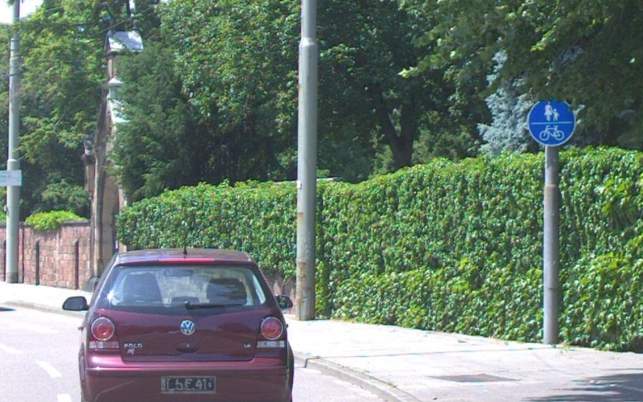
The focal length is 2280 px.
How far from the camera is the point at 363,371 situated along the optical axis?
25136 millimetres

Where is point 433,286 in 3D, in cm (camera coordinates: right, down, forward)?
(166, 126, 3381)

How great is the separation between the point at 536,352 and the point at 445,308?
5946mm

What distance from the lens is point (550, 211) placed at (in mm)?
29408

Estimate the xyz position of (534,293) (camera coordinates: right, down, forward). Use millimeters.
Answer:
(2805, 1210, 30061)

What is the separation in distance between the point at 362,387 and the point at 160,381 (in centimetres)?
802

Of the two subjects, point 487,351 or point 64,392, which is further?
point 487,351

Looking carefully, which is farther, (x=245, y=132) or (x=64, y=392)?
(x=245, y=132)

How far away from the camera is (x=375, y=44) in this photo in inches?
2021

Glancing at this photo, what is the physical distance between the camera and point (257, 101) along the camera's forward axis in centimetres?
4978

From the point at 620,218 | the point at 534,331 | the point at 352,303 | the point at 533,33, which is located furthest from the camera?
the point at 352,303

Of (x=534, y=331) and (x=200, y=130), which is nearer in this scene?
(x=534, y=331)

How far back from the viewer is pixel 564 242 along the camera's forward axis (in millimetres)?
29106

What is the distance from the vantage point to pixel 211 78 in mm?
50542

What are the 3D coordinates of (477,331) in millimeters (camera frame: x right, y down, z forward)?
(2224, 1834, 32445)

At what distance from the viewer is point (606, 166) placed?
27498 mm

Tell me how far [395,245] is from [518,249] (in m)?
5.56

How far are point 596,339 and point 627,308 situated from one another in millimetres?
1265

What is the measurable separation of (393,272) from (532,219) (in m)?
6.51

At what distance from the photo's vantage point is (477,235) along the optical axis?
32.3 metres

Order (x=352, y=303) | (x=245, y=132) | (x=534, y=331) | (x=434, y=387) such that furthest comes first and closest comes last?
(x=245, y=132)
(x=352, y=303)
(x=534, y=331)
(x=434, y=387)

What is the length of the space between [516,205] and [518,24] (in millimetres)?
11002

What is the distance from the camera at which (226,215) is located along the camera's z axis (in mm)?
46808
